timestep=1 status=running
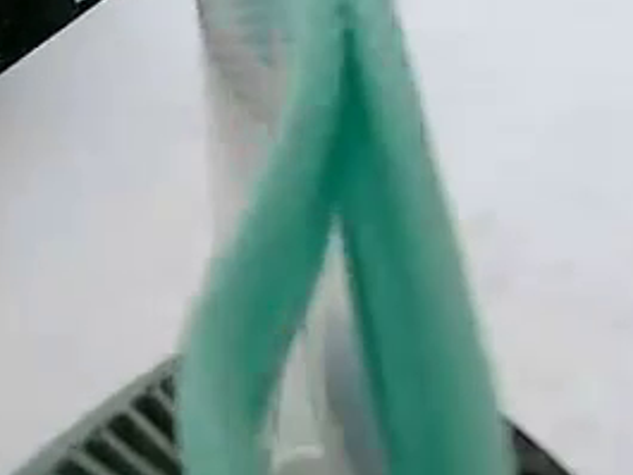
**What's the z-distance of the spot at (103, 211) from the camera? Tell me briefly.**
Maybe 15.7 in.

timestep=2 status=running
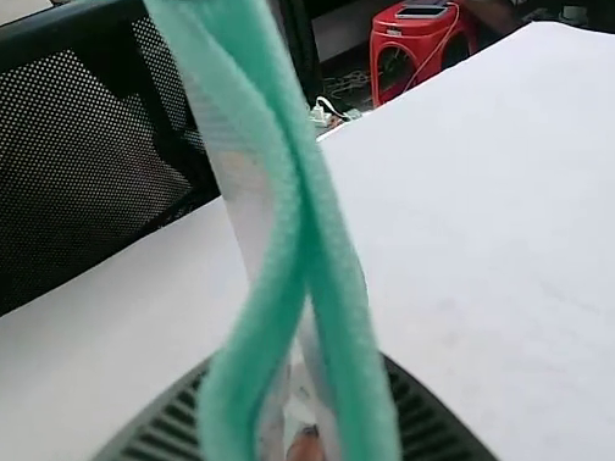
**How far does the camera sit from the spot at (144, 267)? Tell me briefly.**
Close to 17.4 in.

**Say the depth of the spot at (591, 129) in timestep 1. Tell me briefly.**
Roughly 14.1 in from the viewpoint.

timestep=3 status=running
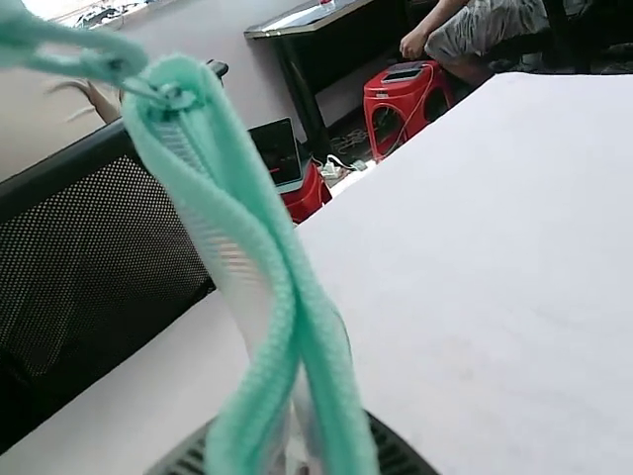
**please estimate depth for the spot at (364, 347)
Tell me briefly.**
Close to 9.8 in.

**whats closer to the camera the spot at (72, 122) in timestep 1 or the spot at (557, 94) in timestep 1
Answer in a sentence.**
It looks like the spot at (557, 94) in timestep 1 is nearer.

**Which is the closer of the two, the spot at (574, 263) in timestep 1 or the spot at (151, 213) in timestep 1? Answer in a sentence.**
The spot at (574, 263) in timestep 1 is closer.

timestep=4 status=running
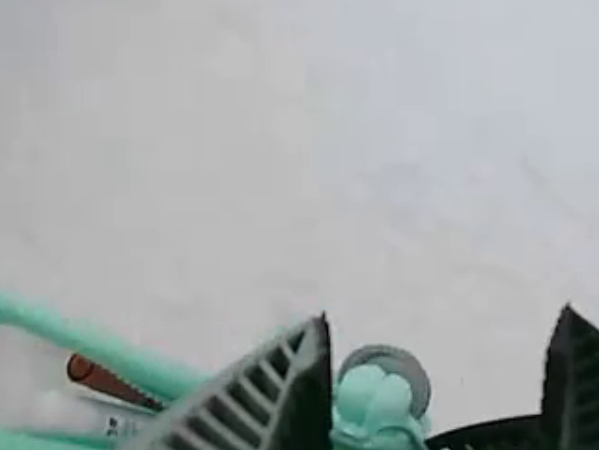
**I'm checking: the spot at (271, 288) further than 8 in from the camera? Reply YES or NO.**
YES

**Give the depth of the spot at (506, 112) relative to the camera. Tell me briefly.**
About 17.4 in from the camera.

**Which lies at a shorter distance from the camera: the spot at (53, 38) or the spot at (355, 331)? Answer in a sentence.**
It's the spot at (355, 331).

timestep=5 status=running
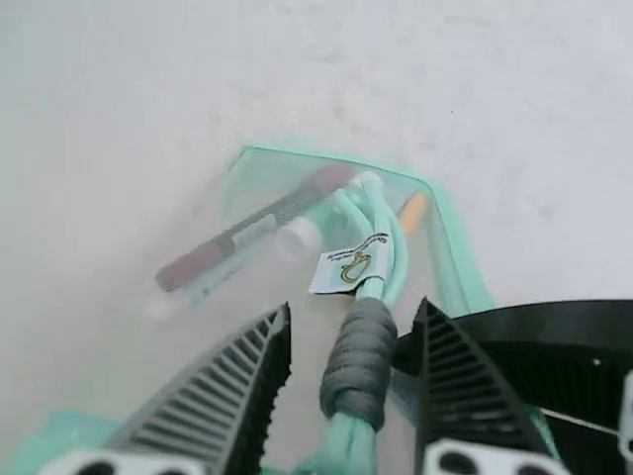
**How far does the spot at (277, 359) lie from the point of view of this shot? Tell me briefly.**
4.6 in from the camera.

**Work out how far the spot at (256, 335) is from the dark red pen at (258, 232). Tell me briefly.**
roughly 7.4 in

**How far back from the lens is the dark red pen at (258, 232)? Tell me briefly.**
Roughly 11.7 in from the viewpoint.

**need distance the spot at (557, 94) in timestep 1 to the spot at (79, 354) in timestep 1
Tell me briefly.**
Close to 7.2 in.

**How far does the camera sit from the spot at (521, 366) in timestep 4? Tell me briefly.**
Looks like 14.7 in.

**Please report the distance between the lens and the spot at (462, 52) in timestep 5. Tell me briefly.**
Approximately 11.3 in.

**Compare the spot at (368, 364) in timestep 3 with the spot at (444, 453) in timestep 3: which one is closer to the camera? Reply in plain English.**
The spot at (444, 453) in timestep 3, by the look of it.

